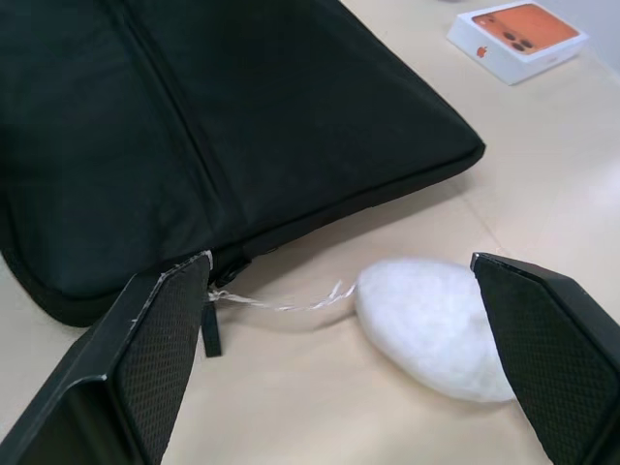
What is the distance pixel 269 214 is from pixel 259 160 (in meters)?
0.033

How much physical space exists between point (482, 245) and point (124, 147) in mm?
211

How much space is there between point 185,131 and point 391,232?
127 mm

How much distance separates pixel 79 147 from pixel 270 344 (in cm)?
13.6

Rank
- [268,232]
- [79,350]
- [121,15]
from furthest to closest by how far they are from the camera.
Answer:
[121,15] > [268,232] > [79,350]

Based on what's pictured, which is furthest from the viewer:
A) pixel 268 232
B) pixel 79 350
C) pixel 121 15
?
pixel 121 15

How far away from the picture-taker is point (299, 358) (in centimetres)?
17.6

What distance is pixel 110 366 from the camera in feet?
0.185

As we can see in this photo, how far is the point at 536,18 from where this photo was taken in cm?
46.1

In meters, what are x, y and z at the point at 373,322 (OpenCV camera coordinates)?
(0.029, 0.043, 0.179)

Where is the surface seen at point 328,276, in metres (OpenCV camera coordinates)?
(0.009, 0.025, 0.202)

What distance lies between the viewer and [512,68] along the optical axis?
397mm

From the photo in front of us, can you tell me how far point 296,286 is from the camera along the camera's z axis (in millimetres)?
196

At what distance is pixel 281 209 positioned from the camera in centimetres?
17.2

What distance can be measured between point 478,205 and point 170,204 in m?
0.196

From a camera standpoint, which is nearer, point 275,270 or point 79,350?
point 79,350

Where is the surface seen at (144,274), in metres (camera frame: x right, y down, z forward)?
(-0.035, 0.009, 0.079)

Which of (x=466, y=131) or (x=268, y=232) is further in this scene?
(x=466, y=131)

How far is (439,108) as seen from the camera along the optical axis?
0.840 feet

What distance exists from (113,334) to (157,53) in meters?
0.200

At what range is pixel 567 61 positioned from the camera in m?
0.461

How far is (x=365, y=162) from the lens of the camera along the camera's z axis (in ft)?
0.663

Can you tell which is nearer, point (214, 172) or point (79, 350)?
point (79, 350)
